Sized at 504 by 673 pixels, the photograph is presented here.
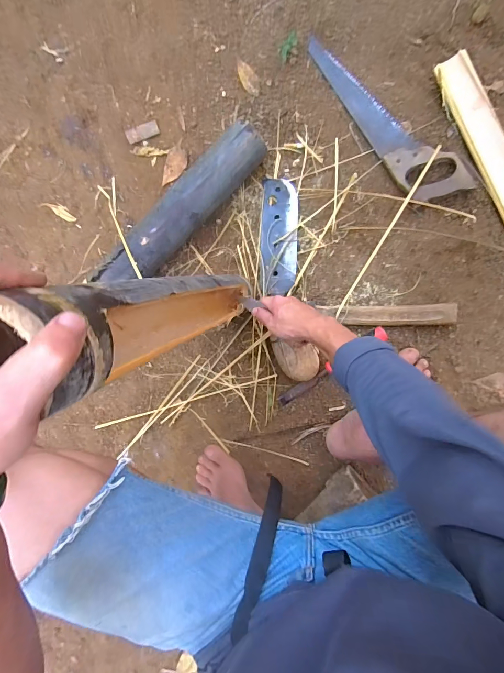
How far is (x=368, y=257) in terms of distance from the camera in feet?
2.055

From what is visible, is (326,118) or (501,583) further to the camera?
(326,118)

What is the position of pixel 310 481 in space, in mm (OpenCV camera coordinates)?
(117, 290, 679)

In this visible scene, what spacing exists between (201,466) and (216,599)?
30.3cm

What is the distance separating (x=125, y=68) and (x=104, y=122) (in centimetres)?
11.3

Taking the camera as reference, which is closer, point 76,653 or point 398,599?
point 398,599

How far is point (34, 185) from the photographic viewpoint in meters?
0.687

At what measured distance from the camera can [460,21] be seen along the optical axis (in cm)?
58.7

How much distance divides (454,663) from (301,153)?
697 millimetres

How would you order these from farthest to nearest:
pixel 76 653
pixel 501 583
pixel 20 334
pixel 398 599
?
pixel 76 653 → pixel 398 599 → pixel 501 583 → pixel 20 334

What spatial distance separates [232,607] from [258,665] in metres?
0.143

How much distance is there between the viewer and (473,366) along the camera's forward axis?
621 millimetres

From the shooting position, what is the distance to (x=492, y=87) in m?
0.573

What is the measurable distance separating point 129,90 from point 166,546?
80.4 cm

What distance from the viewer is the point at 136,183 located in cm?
68.6

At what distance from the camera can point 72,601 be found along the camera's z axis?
13.86 inches

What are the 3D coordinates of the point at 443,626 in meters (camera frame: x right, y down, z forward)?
(0.117, 0.176, 0.206)

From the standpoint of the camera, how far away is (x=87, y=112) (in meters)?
0.684

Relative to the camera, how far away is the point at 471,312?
0.607m

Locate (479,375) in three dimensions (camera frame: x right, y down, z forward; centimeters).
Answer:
(41.8, 7.2, 62.1)

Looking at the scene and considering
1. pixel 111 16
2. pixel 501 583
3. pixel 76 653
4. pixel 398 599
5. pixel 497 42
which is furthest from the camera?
pixel 76 653

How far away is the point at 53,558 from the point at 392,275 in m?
0.630

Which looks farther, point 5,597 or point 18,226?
point 18,226
